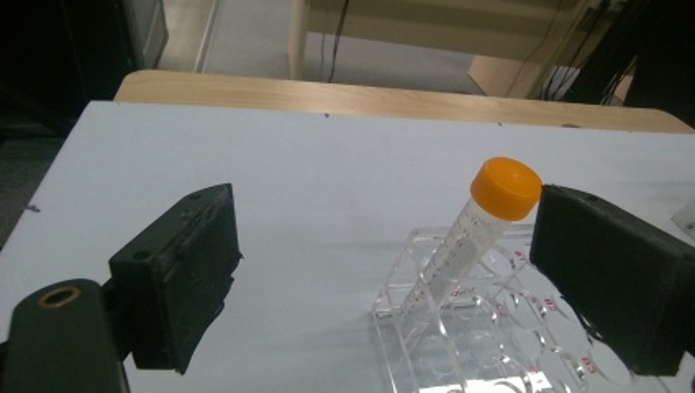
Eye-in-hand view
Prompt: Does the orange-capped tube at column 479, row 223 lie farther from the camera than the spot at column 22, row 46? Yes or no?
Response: No.

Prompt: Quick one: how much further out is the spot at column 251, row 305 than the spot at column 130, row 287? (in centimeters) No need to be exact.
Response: 13

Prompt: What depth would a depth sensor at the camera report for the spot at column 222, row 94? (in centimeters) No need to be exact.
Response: 38

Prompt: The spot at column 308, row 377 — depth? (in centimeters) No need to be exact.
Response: 17

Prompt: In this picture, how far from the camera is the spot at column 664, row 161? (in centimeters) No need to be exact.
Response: 41

